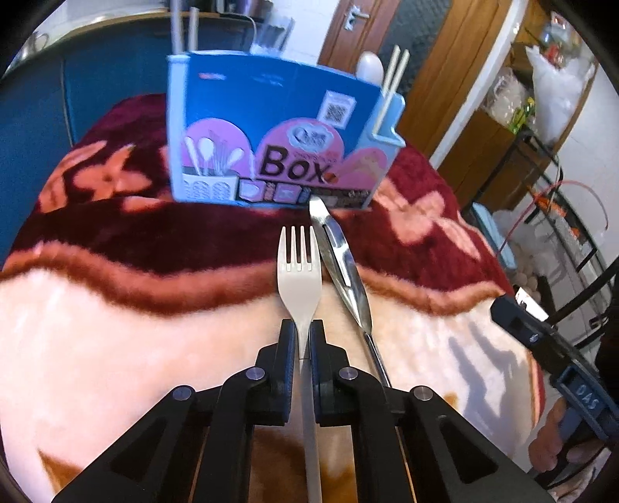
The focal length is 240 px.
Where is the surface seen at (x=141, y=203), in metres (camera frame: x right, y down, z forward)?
(-0.131, -0.049, 0.156)

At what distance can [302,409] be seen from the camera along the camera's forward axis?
0.104 meters

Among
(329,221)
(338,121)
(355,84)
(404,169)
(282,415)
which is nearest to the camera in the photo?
(282,415)

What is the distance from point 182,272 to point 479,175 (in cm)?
113.8

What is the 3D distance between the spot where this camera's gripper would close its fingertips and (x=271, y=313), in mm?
21

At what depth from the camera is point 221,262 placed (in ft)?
0.483

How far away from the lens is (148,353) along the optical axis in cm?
10.3

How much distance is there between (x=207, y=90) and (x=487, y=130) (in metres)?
1.229

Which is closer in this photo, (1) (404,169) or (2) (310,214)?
(2) (310,214)

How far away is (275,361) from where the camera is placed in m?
0.087

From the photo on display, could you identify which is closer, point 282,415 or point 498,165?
point 282,415

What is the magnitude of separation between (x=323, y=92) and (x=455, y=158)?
50.98 inches

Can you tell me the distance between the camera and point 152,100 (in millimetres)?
280

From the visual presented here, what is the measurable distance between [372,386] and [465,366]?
0.138m

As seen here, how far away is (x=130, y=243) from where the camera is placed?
0.439 ft

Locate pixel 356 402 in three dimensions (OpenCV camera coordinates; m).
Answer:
(0.017, 0.044, 0.066)

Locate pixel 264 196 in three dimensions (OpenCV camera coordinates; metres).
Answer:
(-0.031, -0.054, 0.182)

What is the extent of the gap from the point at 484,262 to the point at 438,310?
0.451 feet

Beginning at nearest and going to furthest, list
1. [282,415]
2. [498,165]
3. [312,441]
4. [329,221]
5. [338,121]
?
[282,415]
[312,441]
[338,121]
[329,221]
[498,165]

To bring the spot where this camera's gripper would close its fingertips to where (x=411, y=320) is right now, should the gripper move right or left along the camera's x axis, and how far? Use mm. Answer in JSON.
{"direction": "right", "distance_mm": 79}

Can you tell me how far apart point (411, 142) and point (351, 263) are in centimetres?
147.0

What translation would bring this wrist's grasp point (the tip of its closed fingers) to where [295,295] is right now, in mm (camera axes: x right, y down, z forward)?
(-5, -17, 4)

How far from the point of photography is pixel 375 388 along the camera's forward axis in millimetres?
70

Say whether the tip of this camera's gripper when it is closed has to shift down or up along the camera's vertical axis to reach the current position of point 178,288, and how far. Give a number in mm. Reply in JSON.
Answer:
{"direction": "up", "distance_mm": 20}

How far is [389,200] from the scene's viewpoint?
27.8 cm

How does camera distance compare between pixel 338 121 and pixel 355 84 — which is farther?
pixel 338 121

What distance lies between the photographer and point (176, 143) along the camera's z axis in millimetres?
135
